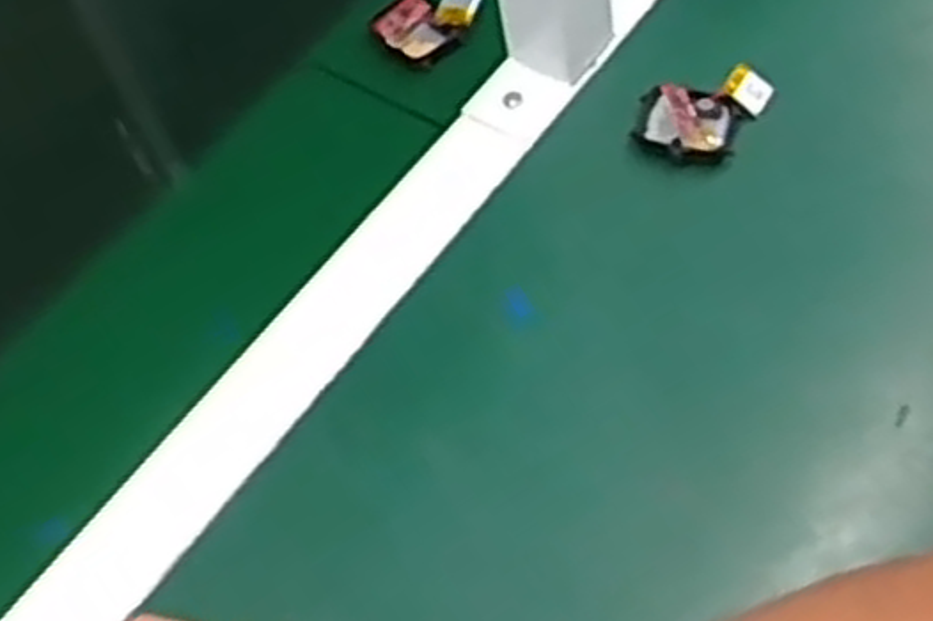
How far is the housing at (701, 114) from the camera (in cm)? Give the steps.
Edge pixels: (631, 132), (772, 97)
Physical size ≈ 6.9 cm
Size in the image = √((772 − 631)² + (132 − 97)²) = 145 px
Focal length ≈ 1280 px
Depth = focal length × physical size / size in the image = 1280 × 6.9 / 145 = 60.9 cm
